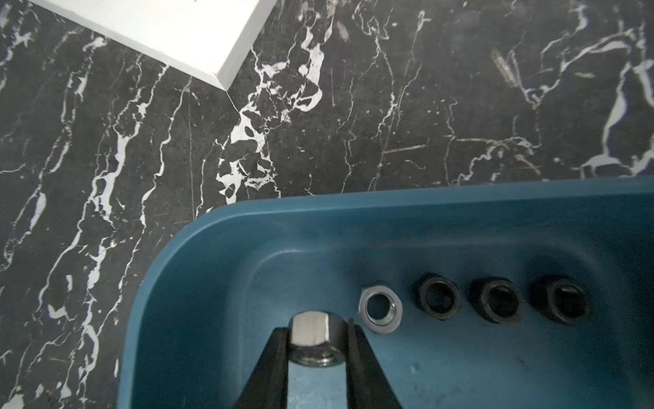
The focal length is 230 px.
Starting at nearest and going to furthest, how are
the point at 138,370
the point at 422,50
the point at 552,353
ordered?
the point at 138,370 < the point at 552,353 < the point at 422,50

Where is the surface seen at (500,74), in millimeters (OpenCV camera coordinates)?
(124, -84, 155)

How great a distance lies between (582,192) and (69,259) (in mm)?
294

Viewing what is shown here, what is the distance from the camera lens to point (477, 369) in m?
0.126

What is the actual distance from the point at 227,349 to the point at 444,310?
127 millimetres

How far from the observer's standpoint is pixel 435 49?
0.535ft

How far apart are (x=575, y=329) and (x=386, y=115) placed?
157mm

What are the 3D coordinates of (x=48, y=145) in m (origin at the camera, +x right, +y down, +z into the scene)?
(-0.223, -0.048, 0.189)

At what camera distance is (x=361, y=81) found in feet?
0.544

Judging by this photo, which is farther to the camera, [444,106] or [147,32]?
[147,32]

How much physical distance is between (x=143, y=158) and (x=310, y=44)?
6.01 inches

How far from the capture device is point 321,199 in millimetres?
88

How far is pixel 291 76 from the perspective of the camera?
17.3 cm

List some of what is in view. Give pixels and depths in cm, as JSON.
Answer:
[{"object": "silver hex nut", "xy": [315, 352], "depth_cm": 8.2}]

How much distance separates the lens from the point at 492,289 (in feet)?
0.422

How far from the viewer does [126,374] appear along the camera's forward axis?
0.085 meters

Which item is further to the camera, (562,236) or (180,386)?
(562,236)

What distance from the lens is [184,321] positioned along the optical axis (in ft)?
0.351
